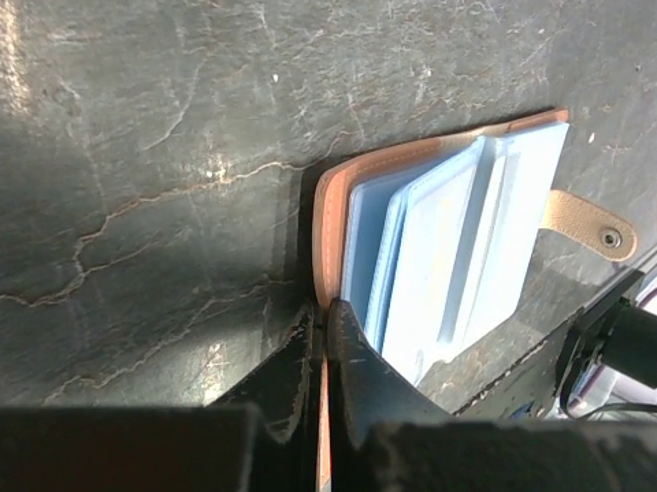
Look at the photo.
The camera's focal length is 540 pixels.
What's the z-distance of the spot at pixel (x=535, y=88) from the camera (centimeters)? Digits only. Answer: 20.9
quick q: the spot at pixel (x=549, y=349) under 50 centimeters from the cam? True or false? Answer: True
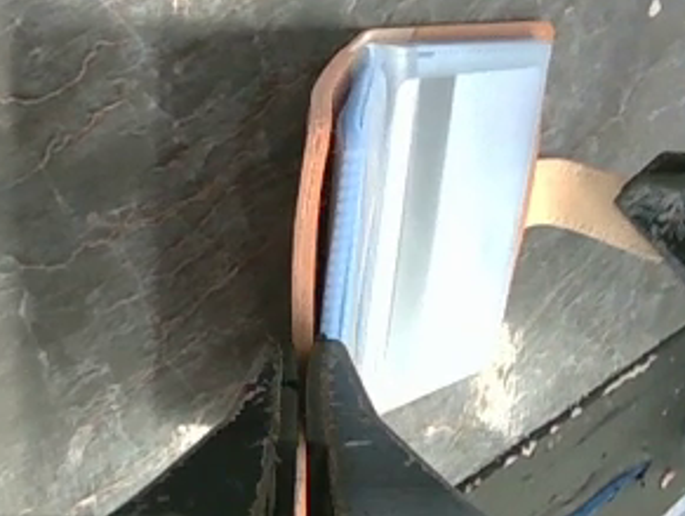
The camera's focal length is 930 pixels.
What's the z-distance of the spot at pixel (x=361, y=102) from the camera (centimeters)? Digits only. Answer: 19.5
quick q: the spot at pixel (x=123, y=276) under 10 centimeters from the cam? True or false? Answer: False
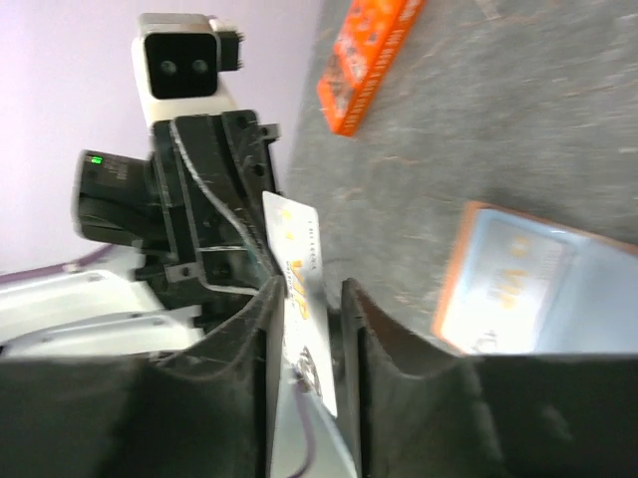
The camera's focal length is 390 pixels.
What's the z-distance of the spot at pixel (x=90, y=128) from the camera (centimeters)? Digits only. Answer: 60.5
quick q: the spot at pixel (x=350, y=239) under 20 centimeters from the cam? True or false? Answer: False
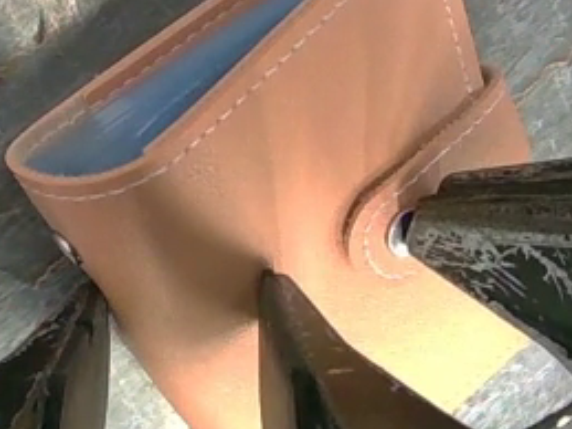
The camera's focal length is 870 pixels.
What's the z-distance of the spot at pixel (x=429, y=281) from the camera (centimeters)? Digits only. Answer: 17.1
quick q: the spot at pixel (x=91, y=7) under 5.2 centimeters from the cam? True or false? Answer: False
